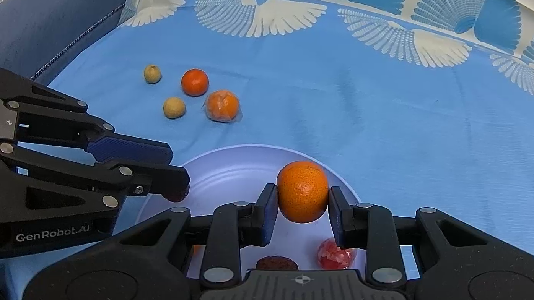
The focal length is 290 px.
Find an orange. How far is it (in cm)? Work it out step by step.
Location: (302, 185)
Opposite edges: (300, 160), (306, 222)
Span in pixels = √((306 - 300)² + (222 - 160)²) = 62 px
Physical span ≈ 3.3 cm
Depth = focal length × physical span / span in pixels = 290 × 3.3 / 62 = 15.4 cm
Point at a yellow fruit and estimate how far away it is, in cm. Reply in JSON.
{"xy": [173, 106], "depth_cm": 32.1}
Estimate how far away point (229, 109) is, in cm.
32.4
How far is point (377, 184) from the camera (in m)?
0.281
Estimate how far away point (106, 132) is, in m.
0.137
